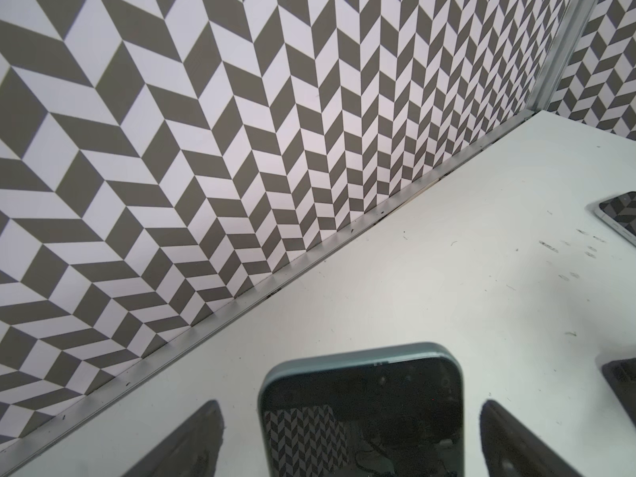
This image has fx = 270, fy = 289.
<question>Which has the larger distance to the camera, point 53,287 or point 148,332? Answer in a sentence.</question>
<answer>Of point 53,287 and point 148,332, the more distant from the viewpoint is point 148,332.</answer>
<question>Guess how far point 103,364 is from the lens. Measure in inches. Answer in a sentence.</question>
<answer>Looking through the camera, point 103,364 is about 9.9 inches away.</answer>
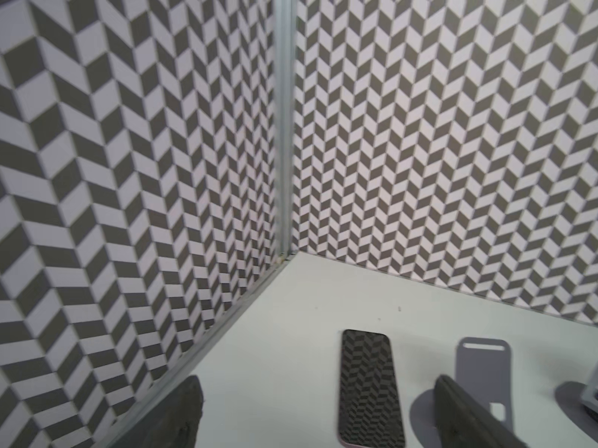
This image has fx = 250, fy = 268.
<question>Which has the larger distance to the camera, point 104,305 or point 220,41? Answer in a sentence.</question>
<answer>Of point 104,305 and point 220,41, the more distant from the viewpoint is point 220,41.</answer>
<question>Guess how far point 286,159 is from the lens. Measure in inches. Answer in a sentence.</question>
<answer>Looking through the camera, point 286,159 is about 22.0 inches away.</answer>
